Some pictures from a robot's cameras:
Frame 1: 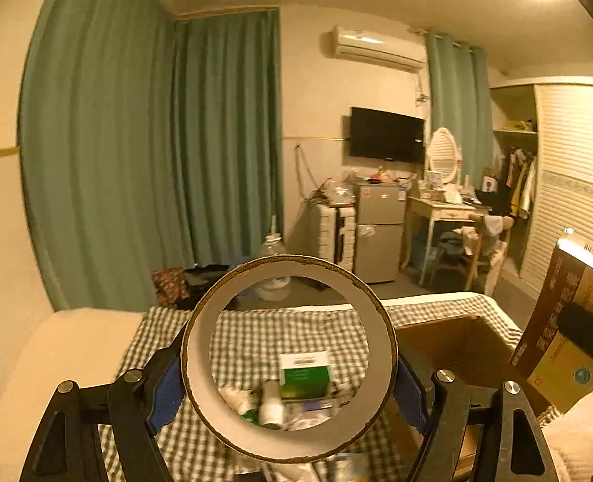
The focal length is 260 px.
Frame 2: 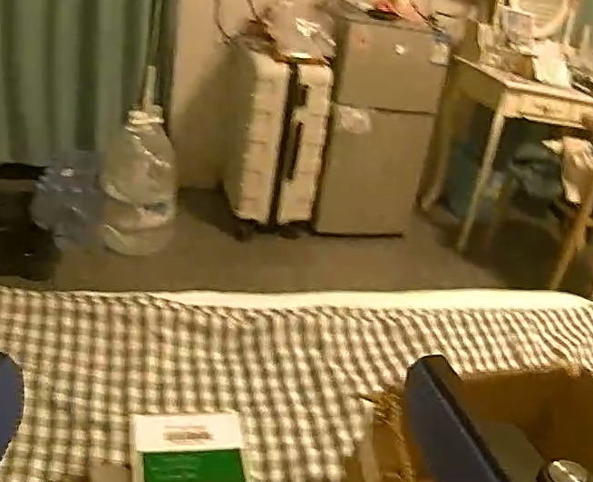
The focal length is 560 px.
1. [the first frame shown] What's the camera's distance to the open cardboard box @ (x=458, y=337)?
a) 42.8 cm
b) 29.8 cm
a) 42.8 cm
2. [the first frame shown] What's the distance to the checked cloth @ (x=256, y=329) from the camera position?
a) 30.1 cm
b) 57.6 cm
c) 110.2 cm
b) 57.6 cm
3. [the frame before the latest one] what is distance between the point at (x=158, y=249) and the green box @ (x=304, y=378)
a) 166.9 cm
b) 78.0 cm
a) 166.9 cm
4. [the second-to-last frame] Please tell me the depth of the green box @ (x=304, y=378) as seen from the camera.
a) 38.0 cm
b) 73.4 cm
a) 38.0 cm
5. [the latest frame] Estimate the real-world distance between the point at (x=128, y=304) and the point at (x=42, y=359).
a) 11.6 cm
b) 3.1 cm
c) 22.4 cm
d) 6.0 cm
a) 11.6 cm
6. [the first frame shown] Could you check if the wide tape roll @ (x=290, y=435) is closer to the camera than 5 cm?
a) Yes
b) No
b) No
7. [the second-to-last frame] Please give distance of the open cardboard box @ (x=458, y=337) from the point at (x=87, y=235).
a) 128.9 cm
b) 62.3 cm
a) 128.9 cm
